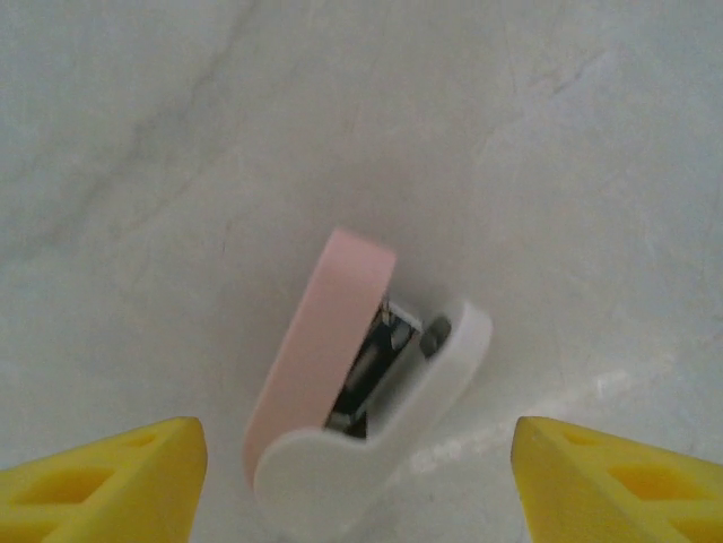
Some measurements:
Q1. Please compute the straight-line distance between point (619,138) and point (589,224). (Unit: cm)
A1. 2.3

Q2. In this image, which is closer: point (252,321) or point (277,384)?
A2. point (277,384)

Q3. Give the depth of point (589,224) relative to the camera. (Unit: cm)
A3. 11.5

